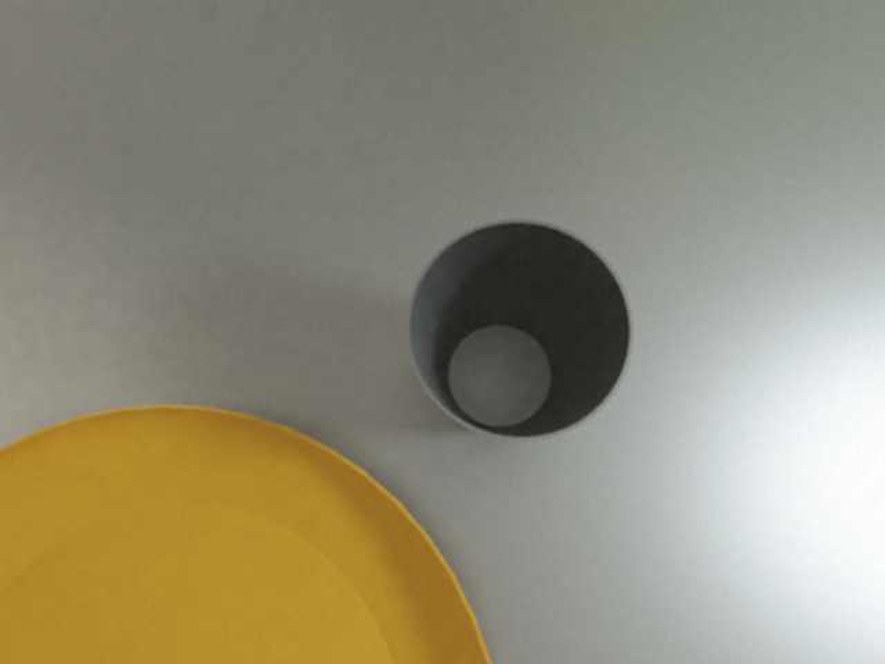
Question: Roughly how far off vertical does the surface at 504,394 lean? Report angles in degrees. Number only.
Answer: 90

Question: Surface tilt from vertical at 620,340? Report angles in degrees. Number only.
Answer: 4

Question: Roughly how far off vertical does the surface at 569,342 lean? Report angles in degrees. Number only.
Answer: 7

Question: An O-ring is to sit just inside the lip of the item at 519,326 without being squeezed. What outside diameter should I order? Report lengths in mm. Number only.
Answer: 70

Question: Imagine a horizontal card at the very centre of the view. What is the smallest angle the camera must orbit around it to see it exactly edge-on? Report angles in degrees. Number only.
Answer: 78

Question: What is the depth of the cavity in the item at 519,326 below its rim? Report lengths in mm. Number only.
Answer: 102

